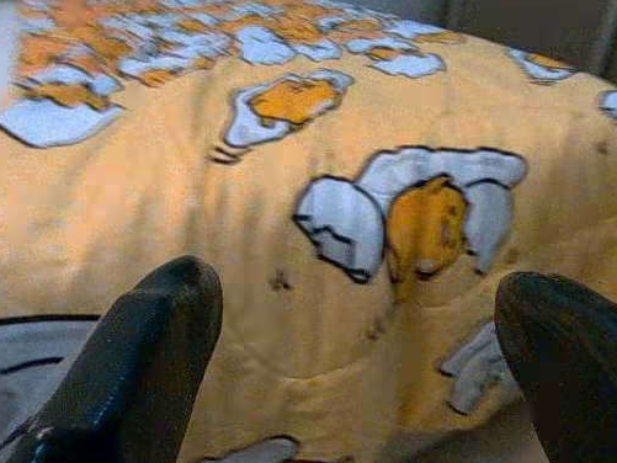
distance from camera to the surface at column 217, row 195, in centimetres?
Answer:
45.9 cm
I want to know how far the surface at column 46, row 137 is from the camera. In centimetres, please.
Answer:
49.1 cm
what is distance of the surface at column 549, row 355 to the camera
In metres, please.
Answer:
0.082 m
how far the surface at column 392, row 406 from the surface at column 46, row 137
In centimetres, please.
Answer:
48.0 cm
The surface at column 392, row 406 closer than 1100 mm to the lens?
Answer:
yes
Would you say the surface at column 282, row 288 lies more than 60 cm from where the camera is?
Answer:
no
